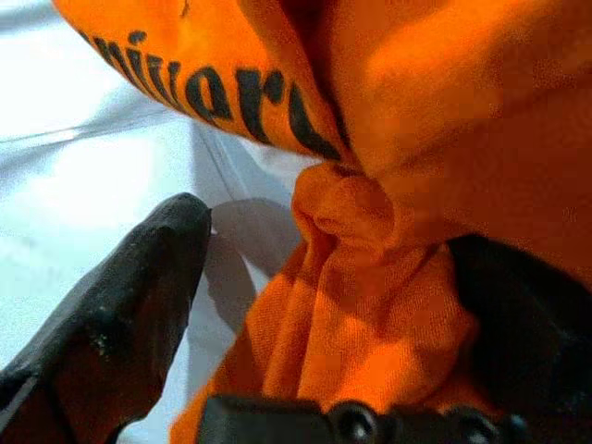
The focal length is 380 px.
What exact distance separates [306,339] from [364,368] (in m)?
0.01

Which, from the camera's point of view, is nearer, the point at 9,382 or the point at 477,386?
the point at 9,382

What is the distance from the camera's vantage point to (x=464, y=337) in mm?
73

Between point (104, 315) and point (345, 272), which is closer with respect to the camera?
point (104, 315)

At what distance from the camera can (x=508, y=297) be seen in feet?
0.23

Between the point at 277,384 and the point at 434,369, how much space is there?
3.5cm

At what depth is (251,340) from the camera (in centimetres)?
9.1

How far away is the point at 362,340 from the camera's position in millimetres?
80

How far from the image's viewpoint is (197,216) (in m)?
0.09

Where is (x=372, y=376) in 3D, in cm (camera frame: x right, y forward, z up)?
(1.6, 7.6, -3.2)

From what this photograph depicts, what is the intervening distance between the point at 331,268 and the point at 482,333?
0.03m

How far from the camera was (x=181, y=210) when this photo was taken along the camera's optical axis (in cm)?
8.3

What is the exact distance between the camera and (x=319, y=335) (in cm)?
8.2

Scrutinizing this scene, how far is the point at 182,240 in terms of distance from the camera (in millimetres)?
78

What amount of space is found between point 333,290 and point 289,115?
0.134 ft

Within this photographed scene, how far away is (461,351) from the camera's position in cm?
7.4

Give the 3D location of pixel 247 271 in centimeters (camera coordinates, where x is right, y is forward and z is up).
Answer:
(-1.4, 11.1, -1.6)

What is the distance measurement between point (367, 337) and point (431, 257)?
2.2 cm

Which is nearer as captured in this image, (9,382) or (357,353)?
(9,382)

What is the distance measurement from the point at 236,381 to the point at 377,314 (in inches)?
1.48

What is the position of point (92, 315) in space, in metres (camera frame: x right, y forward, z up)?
(-0.031, 0.057, -0.015)
